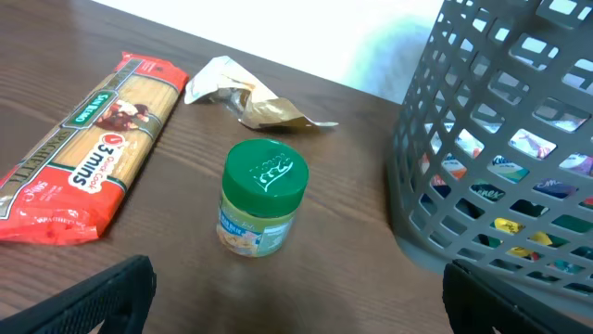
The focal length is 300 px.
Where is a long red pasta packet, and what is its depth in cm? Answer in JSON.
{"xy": [65, 186], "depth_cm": 23.3}
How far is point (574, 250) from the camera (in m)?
0.256
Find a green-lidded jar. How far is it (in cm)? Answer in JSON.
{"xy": [266, 171], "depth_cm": 22.6}
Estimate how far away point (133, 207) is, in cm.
27.0
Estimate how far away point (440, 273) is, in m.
0.307
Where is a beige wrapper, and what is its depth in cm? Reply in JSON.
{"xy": [223, 83], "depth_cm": 40.6}
